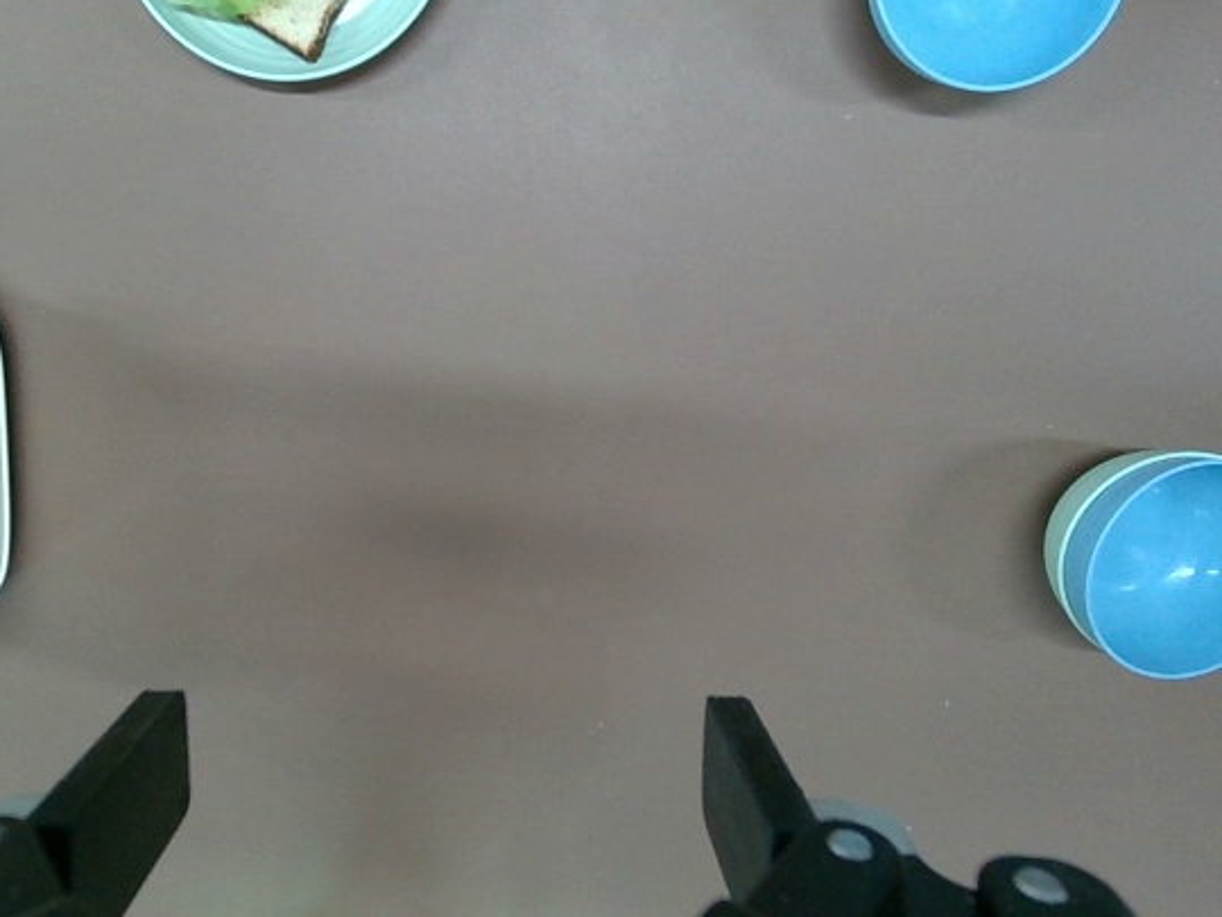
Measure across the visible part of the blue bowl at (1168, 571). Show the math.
True size ≈ 13.3 cm
Edge pixels: (1132, 453), (1132, 671)
Size in the image = 671 - 453 = 218 px
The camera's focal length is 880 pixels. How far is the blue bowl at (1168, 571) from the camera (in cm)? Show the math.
Depth = focal length · true size / size in the image = 880 · 13.3 / 218 = 53.7 cm
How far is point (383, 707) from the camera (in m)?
0.609
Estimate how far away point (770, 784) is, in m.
0.118
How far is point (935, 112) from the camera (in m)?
0.519
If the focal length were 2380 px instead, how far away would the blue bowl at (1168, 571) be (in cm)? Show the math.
Depth = focal length · true size / size in the image = 2380 · 13.3 / 218 = 145.2 cm
